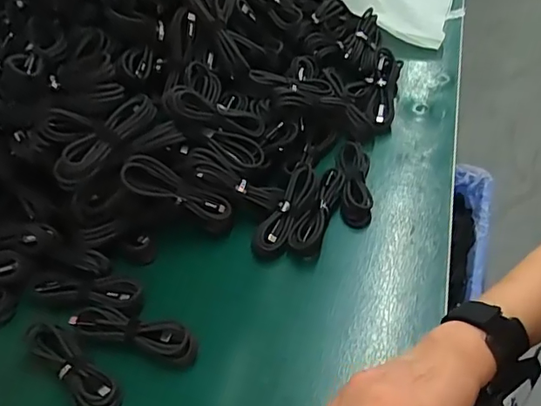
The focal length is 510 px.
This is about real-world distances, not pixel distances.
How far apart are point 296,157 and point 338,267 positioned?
16.0cm

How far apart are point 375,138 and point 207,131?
21.5cm

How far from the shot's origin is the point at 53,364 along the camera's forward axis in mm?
453

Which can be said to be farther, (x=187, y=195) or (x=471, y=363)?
(x=187, y=195)

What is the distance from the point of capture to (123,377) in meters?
0.451

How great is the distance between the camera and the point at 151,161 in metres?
0.516

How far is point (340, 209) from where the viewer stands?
22.01 inches

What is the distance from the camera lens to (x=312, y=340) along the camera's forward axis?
0.446m

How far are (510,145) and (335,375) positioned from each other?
1.587 metres

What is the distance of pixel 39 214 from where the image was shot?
546 millimetres

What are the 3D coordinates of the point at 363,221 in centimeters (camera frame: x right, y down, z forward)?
(10.2, 2.1, 54.1)

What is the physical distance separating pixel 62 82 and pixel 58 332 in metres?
0.244

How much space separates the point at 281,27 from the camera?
67.2 cm

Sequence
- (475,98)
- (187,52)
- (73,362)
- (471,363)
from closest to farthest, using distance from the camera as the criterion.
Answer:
(471,363)
(73,362)
(187,52)
(475,98)

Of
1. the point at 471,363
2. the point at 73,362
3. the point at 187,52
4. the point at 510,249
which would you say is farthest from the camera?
the point at 510,249

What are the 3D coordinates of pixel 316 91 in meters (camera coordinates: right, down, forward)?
(0.059, -0.133, 0.636)

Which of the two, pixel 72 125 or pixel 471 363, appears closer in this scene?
pixel 471 363

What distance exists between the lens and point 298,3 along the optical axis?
2.293 ft

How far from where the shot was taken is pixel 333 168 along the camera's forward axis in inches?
22.85

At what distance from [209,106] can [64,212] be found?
180 mm

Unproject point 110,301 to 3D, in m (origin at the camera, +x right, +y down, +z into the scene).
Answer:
(-0.149, 0.094, 0.490)

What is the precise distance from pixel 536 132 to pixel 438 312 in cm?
159.2

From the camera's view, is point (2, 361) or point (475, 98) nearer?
point (2, 361)
